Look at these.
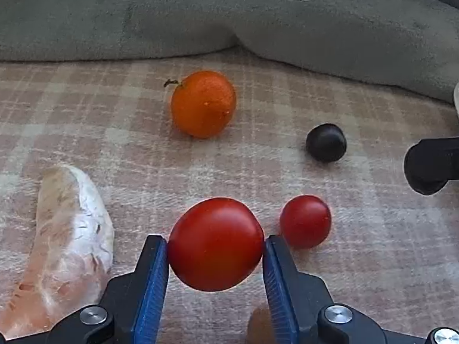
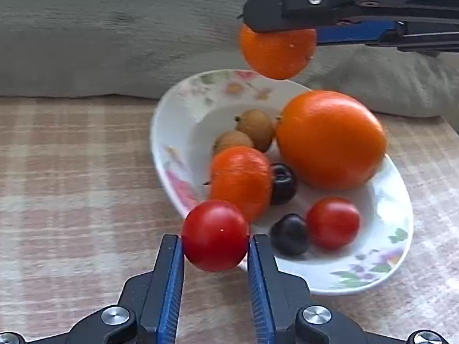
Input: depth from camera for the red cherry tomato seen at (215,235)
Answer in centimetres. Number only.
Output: 11.2
